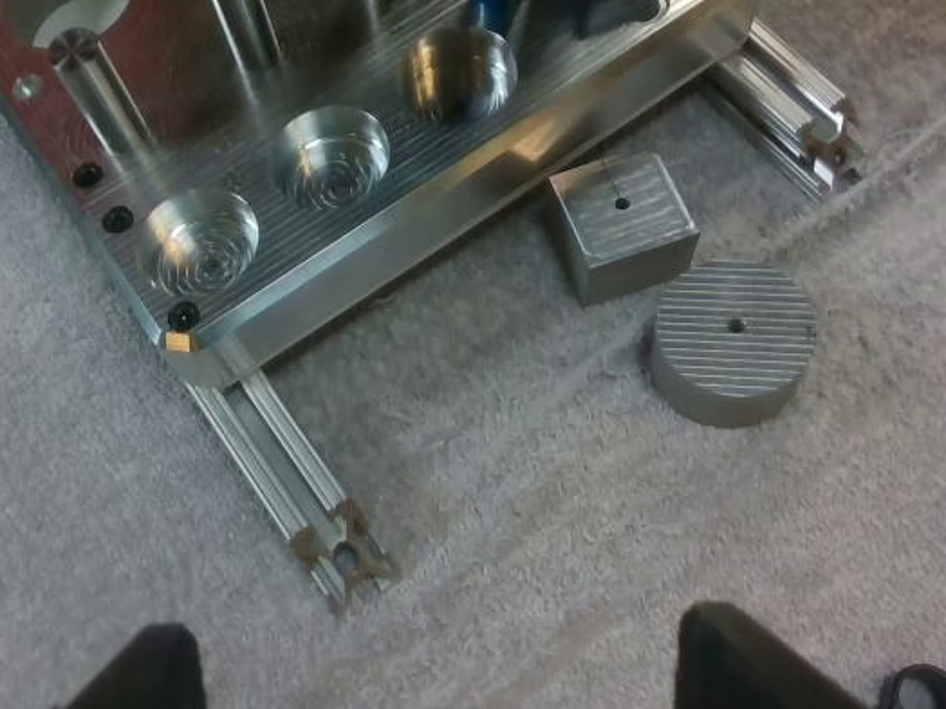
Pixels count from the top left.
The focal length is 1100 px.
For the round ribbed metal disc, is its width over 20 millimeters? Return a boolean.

true

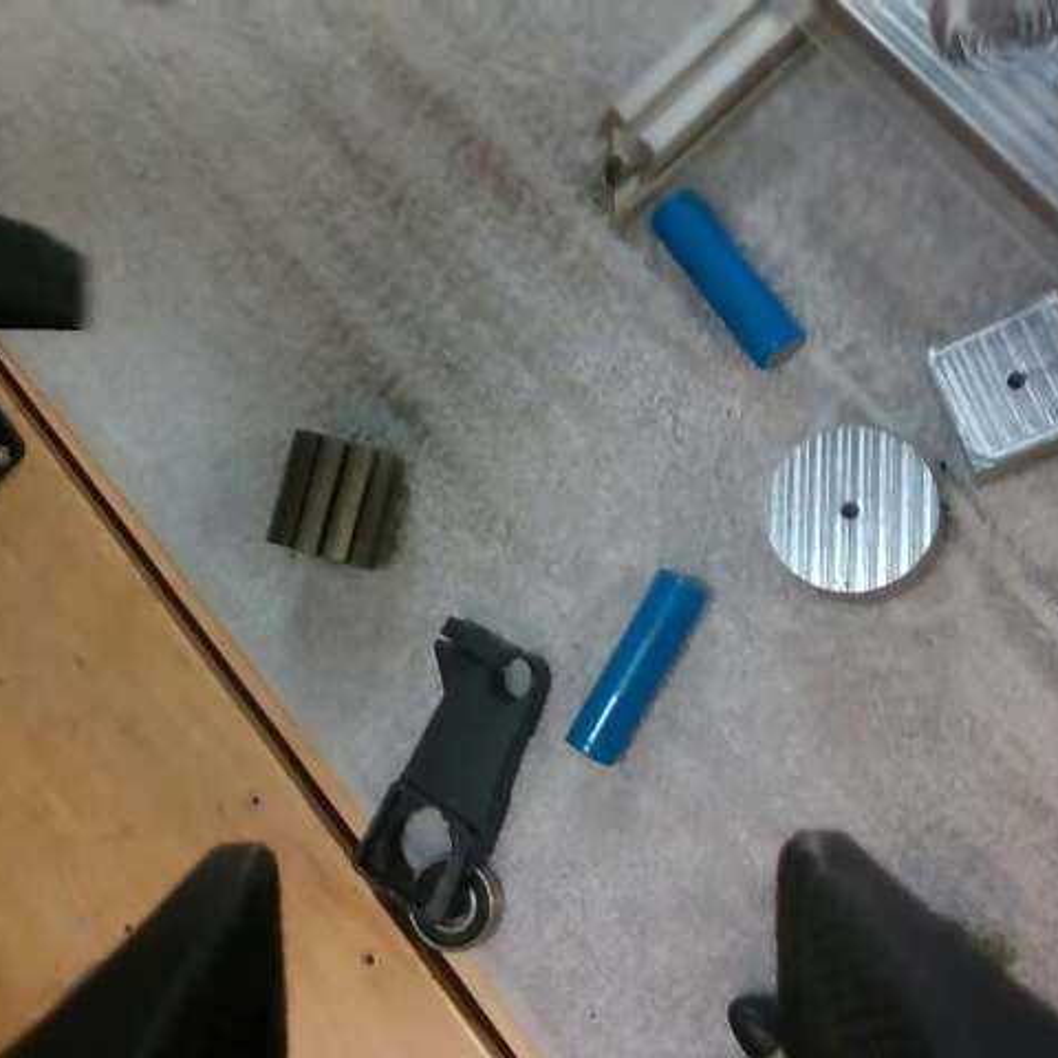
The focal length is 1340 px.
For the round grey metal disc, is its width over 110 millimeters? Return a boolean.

false

